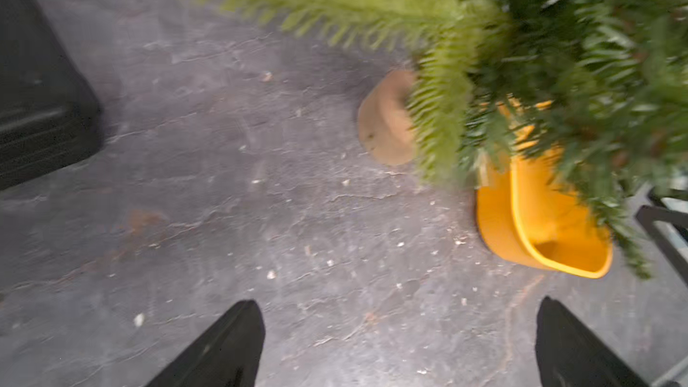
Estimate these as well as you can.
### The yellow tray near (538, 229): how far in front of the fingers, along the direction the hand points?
27.9cm

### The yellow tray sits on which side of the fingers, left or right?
right

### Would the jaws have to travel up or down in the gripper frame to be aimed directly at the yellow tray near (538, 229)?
down

